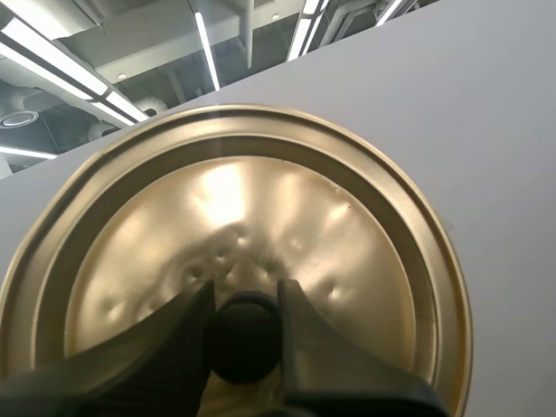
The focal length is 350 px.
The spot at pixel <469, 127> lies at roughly 13.8in from the camera.
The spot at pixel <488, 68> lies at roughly 14.3in from the camera.
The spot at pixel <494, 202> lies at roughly 13.4in from the camera.
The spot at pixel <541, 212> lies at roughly 13.3in from the camera.
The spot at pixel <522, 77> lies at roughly 14.2in from the camera.
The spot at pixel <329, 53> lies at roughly 14.1in from the camera.
